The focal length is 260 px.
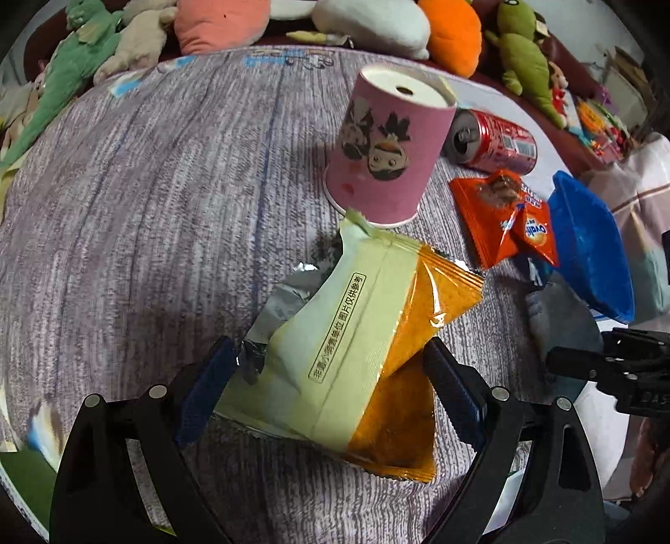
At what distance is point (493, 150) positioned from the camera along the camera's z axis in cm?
17.0

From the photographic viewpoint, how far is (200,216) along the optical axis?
0.482 feet

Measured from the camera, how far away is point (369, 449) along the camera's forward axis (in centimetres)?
7.9

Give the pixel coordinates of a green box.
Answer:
[21,460]

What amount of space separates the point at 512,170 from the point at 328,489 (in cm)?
29.0

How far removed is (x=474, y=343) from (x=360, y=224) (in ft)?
0.341

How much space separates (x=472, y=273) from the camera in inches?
4.60

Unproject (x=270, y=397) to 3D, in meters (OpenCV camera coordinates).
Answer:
(-0.022, 0.049, 0.090)

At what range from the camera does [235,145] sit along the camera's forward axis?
175 mm

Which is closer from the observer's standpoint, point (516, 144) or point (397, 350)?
point (397, 350)

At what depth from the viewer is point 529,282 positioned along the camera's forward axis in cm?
16.4

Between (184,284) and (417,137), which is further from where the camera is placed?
(184,284)

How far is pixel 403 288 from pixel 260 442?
0.312ft

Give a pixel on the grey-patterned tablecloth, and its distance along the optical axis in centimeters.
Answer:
(146,209), 14.5 centimeters

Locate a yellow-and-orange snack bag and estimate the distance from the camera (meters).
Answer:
(356, 356), 0.086 meters

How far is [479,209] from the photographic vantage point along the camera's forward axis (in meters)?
0.162

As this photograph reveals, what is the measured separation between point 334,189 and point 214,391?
13.1 centimetres

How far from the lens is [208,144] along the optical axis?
0.174 m

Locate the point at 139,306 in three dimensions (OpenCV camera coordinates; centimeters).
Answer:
(-11.0, 2.0, 12.0)
